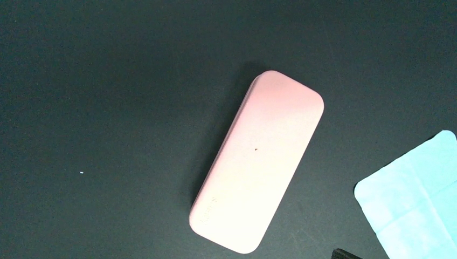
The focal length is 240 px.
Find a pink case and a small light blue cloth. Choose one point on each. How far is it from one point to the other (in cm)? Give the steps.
Pink case: at (275, 122), depth ~ 21.1 cm
Small light blue cloth: at (407, 194), depth ~ 25.4 cm
Gap in the image plane ~ 17.2 cm
Depth gap = 25.4 - 21.1 = 4.3 cm
Total distance = sqrt(gap in the image plane**2 + depth gap**2) = sqrt(17.2**2 + 4.3**2) = 17.7 cm
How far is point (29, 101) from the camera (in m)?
0.224
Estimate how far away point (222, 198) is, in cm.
20.7
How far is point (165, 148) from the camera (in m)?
0.234
